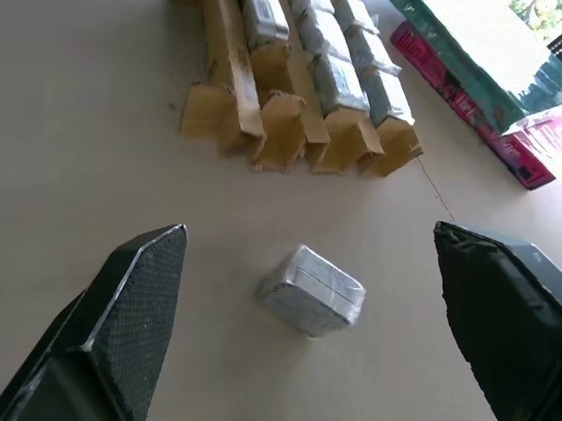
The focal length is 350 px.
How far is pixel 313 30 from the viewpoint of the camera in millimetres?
246

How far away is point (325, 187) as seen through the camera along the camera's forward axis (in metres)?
0.249

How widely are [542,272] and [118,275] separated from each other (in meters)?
0.080

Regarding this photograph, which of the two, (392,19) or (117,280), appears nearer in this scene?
(117,280)

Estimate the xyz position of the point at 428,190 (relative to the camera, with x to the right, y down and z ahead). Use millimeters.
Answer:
(133, -18, 301)

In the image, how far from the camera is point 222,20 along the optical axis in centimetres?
22.7

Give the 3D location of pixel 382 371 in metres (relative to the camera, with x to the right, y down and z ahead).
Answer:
(0.063, 0.095, 0.203)

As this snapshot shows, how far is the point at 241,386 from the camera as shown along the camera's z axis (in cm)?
16.7

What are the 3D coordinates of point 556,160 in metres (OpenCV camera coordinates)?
(0.298, -0.055, 0.365)

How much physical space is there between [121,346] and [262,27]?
211mm

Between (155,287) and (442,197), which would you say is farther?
(442,197)

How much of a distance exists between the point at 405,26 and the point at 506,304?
394 mm

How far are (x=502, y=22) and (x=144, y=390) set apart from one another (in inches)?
21.85

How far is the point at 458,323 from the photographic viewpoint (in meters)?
0.085

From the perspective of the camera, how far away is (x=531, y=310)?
6.1 cm

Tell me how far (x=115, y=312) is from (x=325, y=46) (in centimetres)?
23.3

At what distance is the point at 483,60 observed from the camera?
0.345 metres

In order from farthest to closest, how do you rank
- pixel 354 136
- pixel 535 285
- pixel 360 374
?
pixel 354 136 → pixel 360 374 → pixel 535 285

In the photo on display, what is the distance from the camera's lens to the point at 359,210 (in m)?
0.254

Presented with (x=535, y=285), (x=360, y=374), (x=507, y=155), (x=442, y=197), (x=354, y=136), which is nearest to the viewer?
(x=535, y=285)

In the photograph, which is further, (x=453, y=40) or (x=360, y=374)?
(x=453, y=40)

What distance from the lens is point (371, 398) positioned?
19.3 centimetres

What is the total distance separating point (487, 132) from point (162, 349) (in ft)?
1.316
